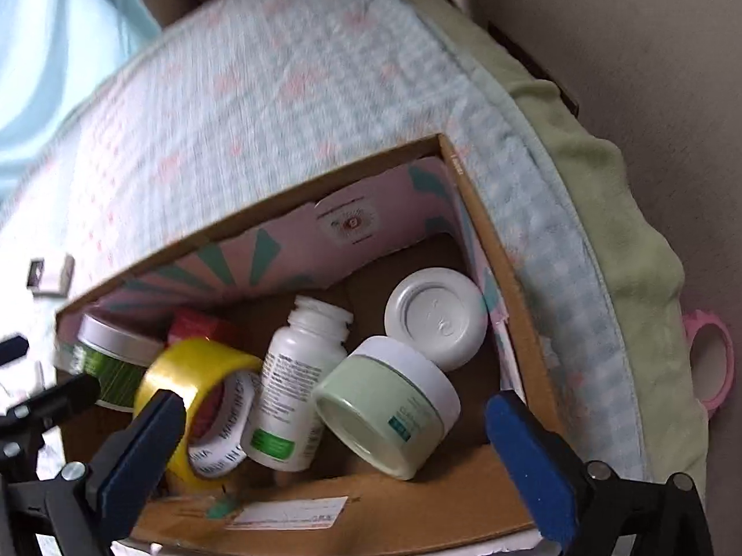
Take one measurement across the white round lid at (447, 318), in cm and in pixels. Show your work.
Real span ≈ 5.3 cm
Edge pixels: (396, 286), (483, 341)
Span in pixels = √((483 - 396)² + (341 - 286)²) = 103 px
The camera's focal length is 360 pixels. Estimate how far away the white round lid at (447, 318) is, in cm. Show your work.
Distance from the camera = focal length × real span / span in pixels = 360 × 5.3 / 103 = 18.5 cm
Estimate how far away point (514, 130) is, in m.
0.218
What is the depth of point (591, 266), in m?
0.184
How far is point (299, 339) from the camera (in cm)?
20.7
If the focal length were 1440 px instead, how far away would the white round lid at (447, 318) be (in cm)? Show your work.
Distance from the camera = focal length × real span / span in pixels = 1440 × 5.3 / 103 = 74.1 cm
